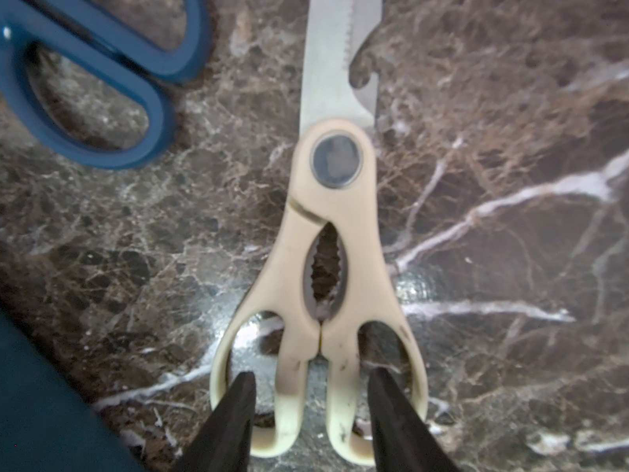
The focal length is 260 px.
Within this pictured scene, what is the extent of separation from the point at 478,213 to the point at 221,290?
0.098 meters

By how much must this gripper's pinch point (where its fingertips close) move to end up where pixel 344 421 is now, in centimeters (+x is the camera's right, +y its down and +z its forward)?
(1.4, 1.5, 0.6)

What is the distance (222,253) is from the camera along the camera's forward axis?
99 mm

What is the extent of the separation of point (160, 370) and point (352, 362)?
0.268 ft

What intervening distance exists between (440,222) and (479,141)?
27 mm

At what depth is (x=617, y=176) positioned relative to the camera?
0.091m

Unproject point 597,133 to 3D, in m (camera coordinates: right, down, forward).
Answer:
(0.091, -0.031, 0.088)

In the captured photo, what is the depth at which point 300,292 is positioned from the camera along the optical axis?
0.091m

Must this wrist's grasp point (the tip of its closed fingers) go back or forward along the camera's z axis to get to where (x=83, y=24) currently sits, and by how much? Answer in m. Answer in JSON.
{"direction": "back", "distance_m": 0.022}

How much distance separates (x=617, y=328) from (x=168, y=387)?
7.11 inches

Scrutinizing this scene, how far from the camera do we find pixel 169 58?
0.245ft

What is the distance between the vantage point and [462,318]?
10.4cm

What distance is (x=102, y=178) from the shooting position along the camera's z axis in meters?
0.093

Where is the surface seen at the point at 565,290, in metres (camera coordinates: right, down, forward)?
(0.093, 0.019, 0.101)

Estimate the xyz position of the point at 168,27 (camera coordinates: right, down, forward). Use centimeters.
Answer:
(-4.6, -6.1, 8.2)

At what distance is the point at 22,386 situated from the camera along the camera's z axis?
94 millimetres

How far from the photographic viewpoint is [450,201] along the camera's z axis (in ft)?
0.307

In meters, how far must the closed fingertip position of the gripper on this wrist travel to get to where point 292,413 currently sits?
0.014

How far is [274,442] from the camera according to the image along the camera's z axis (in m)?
0.099

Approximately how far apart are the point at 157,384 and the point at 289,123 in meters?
0.115

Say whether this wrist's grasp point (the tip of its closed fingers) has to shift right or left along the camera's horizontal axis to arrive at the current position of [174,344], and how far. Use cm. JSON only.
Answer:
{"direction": "left", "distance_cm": 5.6}

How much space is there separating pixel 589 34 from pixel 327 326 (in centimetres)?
11.7

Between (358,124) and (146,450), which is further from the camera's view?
(146,450)
